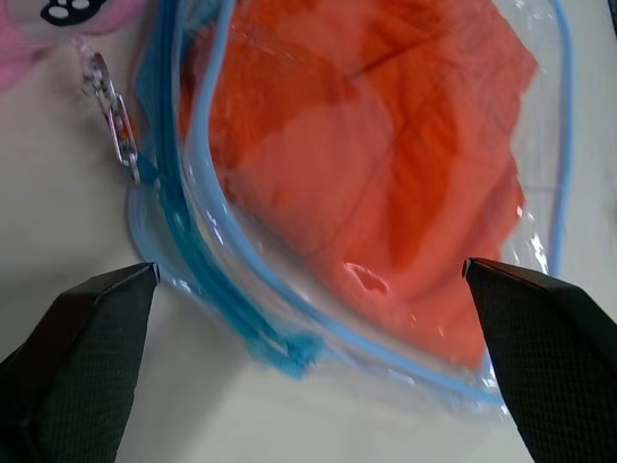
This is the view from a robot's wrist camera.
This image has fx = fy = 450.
Q1. What depth would a depth sensor at the camera report for pixel [74, 421] in centimetres?
A1. 6.2

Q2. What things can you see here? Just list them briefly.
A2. Clear zip pouch, orange cloth, pink item with a paw print, metal chain

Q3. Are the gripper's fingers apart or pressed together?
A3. The gripper's fingers are apart.

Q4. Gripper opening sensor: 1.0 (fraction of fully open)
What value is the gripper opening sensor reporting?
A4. The gripper opening sensor reports 1.0, as a fraction of fully open.

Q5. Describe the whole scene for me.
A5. A clear plastic pouch with blue edging lies on a pale surface, with a piece of orange fabric inside it. A short metal chain joins the pouch's zipper to a pink item with a white paw print on a black patch. Two dark gripper fingers reach in from the left and right sides.

